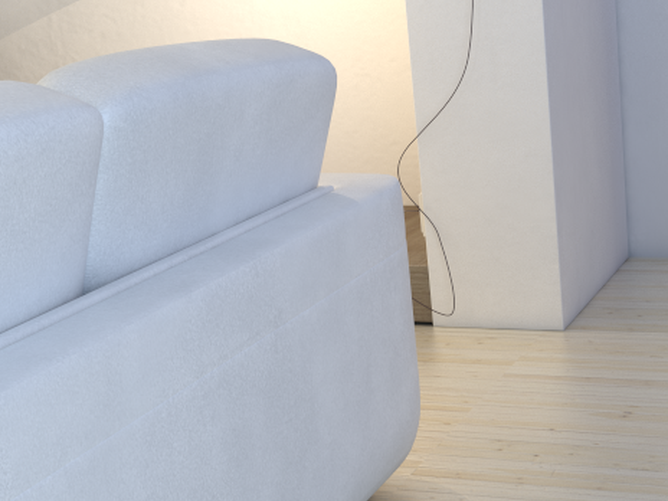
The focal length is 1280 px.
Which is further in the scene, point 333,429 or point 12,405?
point 333,429

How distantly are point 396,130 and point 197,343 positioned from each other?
2.43m

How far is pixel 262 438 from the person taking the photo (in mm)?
1793

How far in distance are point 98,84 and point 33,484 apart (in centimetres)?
54

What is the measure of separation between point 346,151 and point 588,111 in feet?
3.22

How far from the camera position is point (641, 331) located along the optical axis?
3.08 metres

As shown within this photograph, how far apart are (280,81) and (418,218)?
190cm

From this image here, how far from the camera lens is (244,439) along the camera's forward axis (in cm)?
175

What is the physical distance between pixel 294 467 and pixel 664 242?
2.14m

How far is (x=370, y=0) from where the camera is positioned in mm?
3918

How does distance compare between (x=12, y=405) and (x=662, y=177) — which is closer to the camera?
(x=12, y=405)

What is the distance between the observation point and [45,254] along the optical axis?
1555 mm

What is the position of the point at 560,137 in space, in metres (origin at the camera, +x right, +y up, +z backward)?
(0.56, 0.28, -3.11)

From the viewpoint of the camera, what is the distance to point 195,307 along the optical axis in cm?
164

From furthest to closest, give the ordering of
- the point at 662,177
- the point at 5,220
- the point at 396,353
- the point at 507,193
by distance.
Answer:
the point at 662,177
the point at 507,193
the point at 396,353
the point at 5,220

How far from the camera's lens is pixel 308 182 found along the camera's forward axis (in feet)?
7.17

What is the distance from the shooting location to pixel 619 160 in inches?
144

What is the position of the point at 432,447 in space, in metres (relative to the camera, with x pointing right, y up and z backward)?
(0.20, -0.39, -2.53)

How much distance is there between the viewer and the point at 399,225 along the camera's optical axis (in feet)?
7.28

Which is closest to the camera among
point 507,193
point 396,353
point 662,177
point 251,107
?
point 251,107

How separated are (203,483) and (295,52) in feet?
2.49

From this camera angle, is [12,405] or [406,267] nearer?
[12,405]

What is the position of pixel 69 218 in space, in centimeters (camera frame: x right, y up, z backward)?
(-32, 4, -158)
